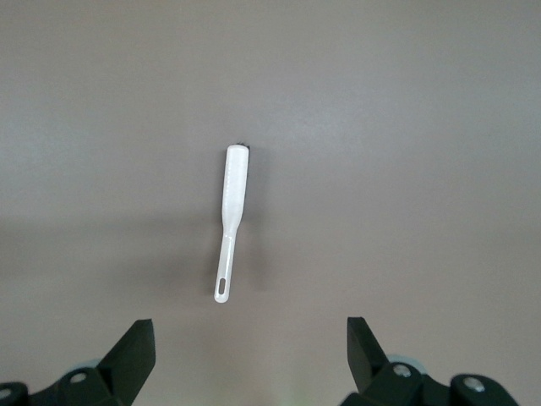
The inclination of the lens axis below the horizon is 82 deg.
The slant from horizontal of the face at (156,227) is 0 deg.
